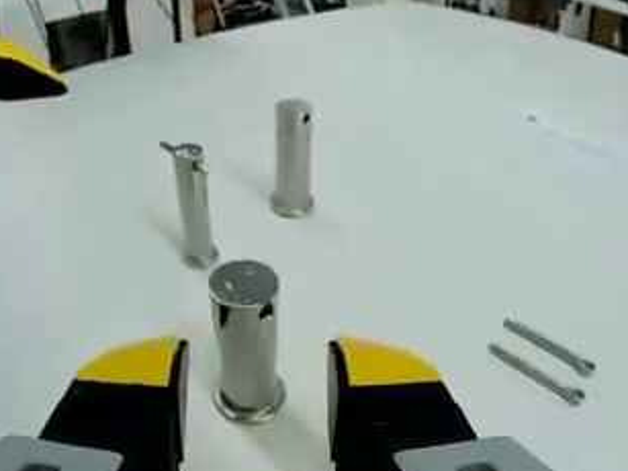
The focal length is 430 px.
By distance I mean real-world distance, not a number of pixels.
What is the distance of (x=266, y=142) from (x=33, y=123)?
23.0 cm

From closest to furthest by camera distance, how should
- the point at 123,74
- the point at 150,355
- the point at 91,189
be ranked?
the point at 150,355
the point at 91,189
the point at 123,74

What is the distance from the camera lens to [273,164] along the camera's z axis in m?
0.295

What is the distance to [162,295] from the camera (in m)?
0.194

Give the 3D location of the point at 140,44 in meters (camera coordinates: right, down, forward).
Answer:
(-0.836, -0.921, 1.836)

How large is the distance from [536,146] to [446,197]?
0.136 meters

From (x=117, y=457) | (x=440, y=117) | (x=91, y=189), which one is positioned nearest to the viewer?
(x=117, y=457)

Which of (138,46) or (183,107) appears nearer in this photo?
(183,107)

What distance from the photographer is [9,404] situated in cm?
13.4

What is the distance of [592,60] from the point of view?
2.066 ft

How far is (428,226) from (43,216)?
23.3cm

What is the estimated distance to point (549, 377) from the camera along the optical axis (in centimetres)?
16.4

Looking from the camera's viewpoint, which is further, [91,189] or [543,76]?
[543,76]

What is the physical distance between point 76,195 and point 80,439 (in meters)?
0.224

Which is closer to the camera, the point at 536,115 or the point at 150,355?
the point at 150,355

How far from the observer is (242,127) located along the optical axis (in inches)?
13.39

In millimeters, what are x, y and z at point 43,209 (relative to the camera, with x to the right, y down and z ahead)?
(-169, -10, 236)

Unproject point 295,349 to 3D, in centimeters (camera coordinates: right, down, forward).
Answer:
(-0.6, 4.8, 17.7)

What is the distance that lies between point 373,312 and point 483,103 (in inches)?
12.09

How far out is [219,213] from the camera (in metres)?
0.249

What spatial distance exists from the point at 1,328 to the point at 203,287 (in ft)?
0.333

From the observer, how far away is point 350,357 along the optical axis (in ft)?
0.331

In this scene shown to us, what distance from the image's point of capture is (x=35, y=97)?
173mm
